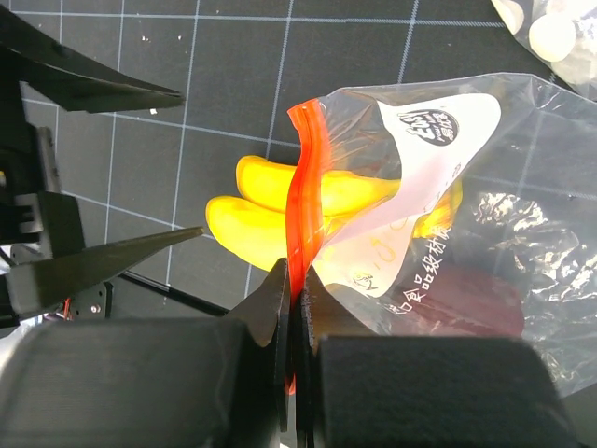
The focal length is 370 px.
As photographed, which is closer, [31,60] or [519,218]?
[31,60]

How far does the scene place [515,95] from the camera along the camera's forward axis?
0.260m

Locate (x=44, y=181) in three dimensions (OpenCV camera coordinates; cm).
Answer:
(-15.0, -2.5, 21.2)

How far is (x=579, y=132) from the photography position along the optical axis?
0.815 ft

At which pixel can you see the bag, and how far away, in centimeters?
(467, 215), 28.1 centimeters

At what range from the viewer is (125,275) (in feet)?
1.462

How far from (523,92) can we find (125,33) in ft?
1.308

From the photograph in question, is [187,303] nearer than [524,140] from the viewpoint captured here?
No

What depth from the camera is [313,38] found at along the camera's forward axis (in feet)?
1.037

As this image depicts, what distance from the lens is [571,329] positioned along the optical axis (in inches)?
10.32

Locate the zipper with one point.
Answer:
(308,168)

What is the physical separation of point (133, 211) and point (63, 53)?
25.9cm

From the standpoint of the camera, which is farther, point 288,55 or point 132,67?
point 132,67

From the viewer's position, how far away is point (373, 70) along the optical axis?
0.980 feet

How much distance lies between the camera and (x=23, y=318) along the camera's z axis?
16.0 centimetres

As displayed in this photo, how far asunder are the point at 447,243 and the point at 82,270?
248 millimetres

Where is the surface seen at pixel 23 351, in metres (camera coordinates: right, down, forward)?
(-0.025, 0.012, 0.033)

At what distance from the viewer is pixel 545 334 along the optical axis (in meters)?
0.269

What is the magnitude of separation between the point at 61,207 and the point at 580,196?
33.8 centimetres
